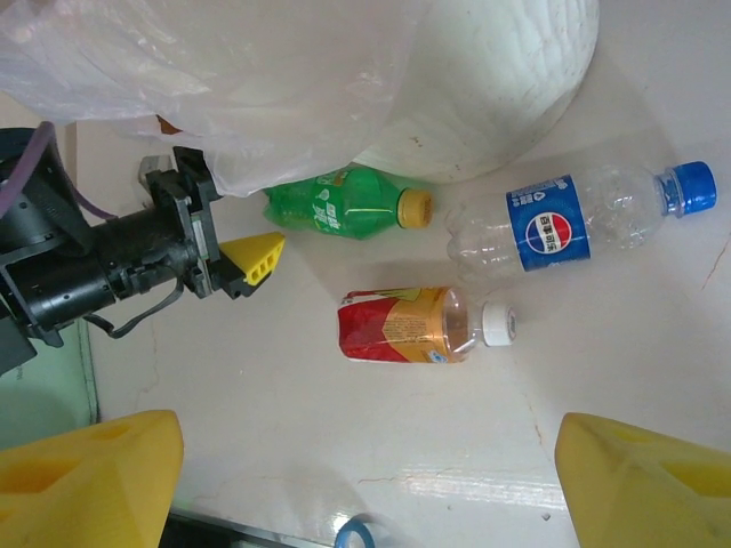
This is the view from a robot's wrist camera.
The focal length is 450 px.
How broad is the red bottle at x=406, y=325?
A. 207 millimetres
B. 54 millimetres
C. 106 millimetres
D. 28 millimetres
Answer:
B
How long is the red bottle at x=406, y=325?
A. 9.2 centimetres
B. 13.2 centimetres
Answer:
B
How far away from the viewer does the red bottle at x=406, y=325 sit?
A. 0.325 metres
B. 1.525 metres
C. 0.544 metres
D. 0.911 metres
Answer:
A
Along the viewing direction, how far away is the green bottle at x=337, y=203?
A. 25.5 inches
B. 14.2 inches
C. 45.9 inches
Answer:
B
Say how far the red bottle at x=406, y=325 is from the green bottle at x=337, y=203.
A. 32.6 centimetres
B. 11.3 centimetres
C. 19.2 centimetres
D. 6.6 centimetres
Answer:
B
